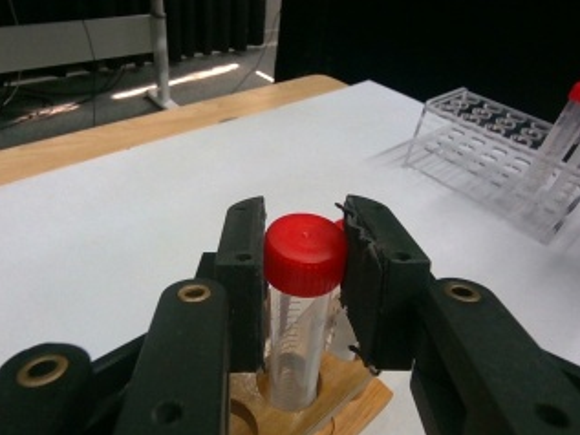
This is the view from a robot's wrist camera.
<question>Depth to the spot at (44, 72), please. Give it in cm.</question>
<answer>186.4 cm</answer>
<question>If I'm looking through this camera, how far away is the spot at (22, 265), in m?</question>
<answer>0.263 m</answer>
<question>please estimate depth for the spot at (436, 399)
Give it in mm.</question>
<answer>71 mm</answer>
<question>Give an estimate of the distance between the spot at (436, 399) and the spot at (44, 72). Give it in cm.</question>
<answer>229.4 cm</answer>
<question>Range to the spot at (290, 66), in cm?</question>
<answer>154.8 cm</answer>
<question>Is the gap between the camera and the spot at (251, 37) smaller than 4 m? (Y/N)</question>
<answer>Y</answer>
